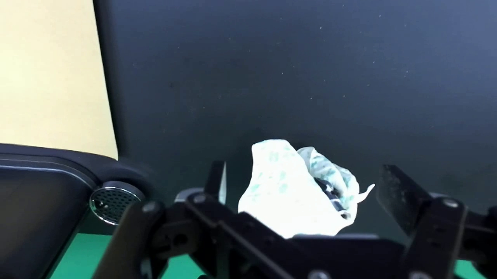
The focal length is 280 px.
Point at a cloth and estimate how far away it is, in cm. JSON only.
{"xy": [284, 198], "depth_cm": 27.3}
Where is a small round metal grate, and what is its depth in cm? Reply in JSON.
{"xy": [118, 194], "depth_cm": 46.0}
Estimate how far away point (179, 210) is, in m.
0.12
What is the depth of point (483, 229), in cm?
11.0
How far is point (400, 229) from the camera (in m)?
0.57
